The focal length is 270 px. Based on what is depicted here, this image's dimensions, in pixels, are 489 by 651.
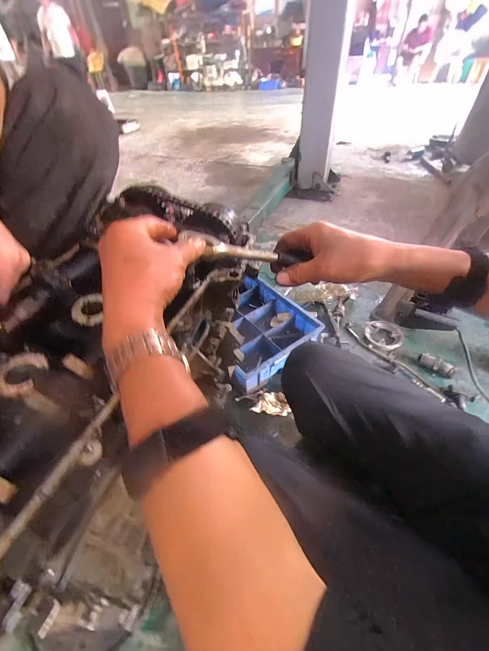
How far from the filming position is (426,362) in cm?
82.6

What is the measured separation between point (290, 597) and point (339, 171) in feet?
8.169

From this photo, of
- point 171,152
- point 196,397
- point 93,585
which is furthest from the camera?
point 171,152

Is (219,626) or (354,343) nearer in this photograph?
(219,626)

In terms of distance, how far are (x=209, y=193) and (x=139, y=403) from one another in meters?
2.092

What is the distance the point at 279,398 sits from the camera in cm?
77.2

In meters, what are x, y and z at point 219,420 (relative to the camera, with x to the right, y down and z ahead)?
(-0.066, 0.249, 0.711)

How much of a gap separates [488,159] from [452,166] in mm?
1912

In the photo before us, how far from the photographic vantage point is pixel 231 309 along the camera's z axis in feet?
2.815

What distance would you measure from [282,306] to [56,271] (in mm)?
654

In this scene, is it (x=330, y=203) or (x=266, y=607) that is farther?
(x=330, y=203)

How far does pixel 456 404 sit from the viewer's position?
0.737 metres

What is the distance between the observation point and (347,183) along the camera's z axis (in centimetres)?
186.7

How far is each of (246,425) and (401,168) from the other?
7.608 feet

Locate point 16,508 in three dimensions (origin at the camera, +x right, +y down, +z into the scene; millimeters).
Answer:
(-150, 120, 178)

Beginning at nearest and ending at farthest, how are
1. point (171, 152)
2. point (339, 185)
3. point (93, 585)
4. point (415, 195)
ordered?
point (93, 585) → point (415, 195) → point (339, 185) → point (171, 152)

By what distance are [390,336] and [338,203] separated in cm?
118.6

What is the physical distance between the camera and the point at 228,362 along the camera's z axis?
2.829 ft

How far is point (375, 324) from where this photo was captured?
0.945 meters

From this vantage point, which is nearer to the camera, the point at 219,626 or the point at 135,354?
the point at 219,626

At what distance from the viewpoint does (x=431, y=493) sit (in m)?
0.319

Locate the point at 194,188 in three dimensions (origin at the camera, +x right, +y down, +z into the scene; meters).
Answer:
(-0.364, -1.001, 1.994)

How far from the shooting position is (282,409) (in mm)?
750
